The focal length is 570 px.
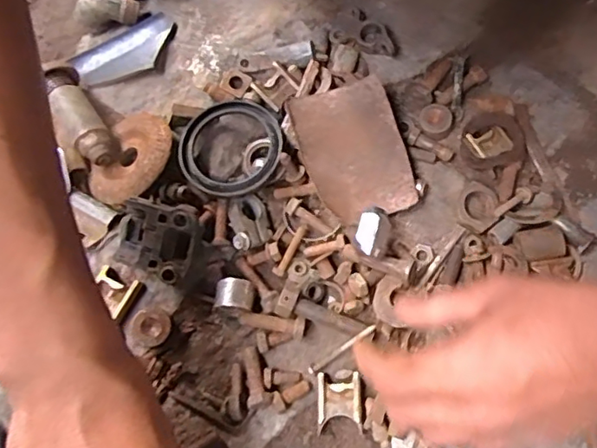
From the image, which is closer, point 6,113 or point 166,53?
point 6,113

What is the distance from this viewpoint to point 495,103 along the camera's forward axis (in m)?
0.422

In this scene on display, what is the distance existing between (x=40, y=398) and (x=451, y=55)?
35.5 cm

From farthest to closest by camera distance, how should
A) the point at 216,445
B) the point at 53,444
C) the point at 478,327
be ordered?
1. the point at 216,445
2. the point at 53,444
3. the point at 478,327

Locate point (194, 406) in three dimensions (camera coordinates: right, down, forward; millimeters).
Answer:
(-64, 115, 387)

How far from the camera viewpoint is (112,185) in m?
0.418

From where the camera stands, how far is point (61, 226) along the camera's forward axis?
10.93 inches

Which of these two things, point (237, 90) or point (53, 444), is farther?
point (237, 90)

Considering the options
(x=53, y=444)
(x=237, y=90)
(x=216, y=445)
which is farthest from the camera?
(x=237, y=90)

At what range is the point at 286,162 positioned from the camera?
403 mm

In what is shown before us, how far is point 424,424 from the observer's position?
10.87 inches

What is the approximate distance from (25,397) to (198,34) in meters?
0.288

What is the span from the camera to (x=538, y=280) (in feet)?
0.813

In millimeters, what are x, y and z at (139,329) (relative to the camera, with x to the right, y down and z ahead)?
(-99, 65, 387)

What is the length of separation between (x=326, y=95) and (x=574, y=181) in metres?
0.196

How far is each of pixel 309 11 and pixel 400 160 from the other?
15.8cm

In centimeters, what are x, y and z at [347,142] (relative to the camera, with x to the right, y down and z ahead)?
(3.7, -6.0, 40.8)

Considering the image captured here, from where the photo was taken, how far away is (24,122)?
26.3cm

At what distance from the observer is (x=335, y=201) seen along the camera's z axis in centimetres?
39.8

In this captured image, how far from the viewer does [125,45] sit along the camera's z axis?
0.455 m

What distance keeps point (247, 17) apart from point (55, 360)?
0.288 m

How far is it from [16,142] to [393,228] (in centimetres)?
24.3

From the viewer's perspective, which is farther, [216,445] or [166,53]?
[166,53]
